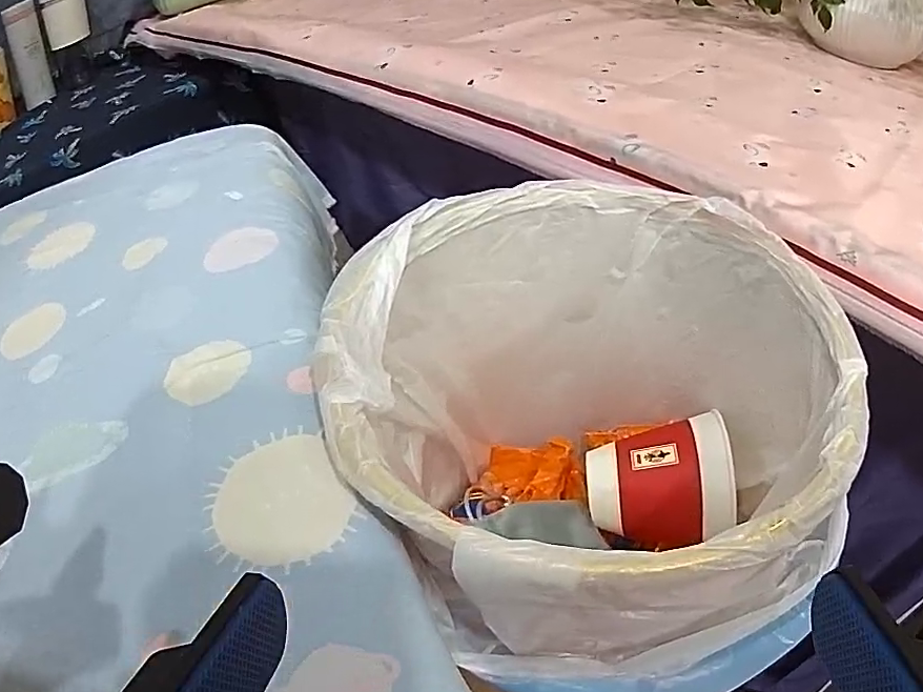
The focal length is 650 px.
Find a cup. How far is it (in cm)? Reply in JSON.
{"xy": [657, 474], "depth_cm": 37.6}
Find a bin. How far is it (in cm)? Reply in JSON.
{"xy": [844, 365], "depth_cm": 27.0}
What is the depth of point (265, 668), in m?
0.096
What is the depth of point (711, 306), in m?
0.376
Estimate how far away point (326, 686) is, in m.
0.188
